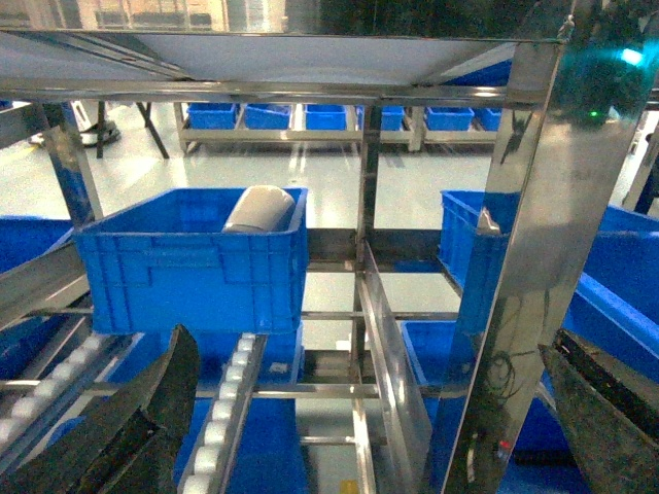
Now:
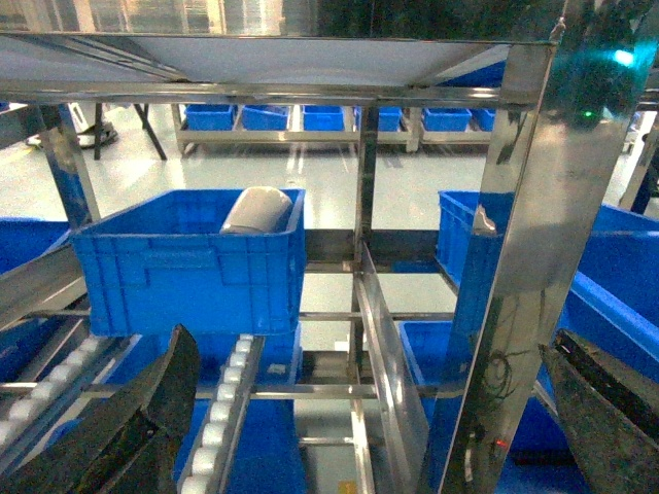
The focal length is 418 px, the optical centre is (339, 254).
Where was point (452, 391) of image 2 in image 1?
[455, 391]
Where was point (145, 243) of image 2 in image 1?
[148, 241]
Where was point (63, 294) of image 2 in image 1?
[65, 292]
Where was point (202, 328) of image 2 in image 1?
[204, 327]
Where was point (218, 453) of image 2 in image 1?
[220, 452]
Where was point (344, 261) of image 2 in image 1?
[346, 261]
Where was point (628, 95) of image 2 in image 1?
[636, 94]
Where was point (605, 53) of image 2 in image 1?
[614, 51]
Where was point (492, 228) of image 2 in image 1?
[497, 229]
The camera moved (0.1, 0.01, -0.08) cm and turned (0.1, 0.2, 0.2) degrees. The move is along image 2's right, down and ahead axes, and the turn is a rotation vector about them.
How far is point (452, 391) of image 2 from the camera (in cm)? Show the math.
Same point in image 1: (455, 391)
Lens distortion: small
Corrected for the turn = (455, 391) rotated by (-0.1, -0.2, -0.2) degrees = (454, 391)
Parallax in x = 454 - 452 = 2 px, too small to triangulate
Estimated depth: about 25.5 cm
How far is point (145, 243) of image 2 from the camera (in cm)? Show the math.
Same point in image 1: (148, 241)
Lens distortion: small
Corrected for the turn = (148, 241) rotated by (-0.1, -0.2, -0.2) degrees = (146, 242)
Parallax in x = 146 - 145 = 1 px, too small to triangulate
Estimated depth: about 57.6 cm
